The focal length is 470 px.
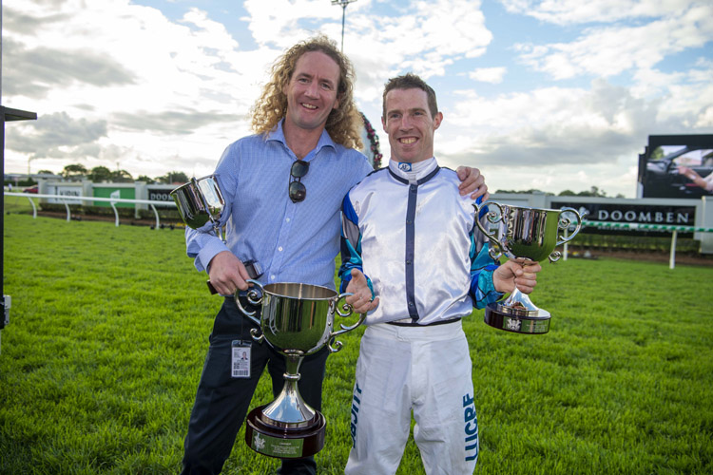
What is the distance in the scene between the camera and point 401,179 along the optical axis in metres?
2.18

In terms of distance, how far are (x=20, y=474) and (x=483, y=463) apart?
8.31ft

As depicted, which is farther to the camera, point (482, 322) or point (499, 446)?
point (482, 322)

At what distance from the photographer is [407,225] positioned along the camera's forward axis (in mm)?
2070

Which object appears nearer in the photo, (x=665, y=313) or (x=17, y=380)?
(x=17, y=380)

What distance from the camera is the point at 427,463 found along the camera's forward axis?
6.68ft

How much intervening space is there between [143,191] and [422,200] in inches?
1143

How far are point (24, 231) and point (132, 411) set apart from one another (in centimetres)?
1423

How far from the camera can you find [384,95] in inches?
88.8

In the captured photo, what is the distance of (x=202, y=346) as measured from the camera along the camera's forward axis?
4484 mm

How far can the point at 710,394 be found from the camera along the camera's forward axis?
406 centimetres

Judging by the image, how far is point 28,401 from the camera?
3.20 m

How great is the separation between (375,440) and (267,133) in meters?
1.52

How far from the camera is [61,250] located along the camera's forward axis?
34.2 feet

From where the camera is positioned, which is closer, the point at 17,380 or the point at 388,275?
the point at 388,275

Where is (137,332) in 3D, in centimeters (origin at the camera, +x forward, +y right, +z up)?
(480, -225, -97)

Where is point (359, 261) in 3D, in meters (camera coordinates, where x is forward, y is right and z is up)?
(2.16, 0.02, -0.11)

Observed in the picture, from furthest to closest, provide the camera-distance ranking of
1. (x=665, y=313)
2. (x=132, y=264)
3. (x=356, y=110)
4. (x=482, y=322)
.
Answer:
(x=132, y=264), (x=665, y=313), (x=482, y=322), (x=356, y=110)

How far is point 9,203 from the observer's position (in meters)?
33.7

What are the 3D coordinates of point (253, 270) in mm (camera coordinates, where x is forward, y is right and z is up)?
(2080, -459, -146)

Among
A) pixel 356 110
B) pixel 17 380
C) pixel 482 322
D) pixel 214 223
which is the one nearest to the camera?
pixel 214 223

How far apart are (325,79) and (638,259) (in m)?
20.4

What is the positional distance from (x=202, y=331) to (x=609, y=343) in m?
4.59
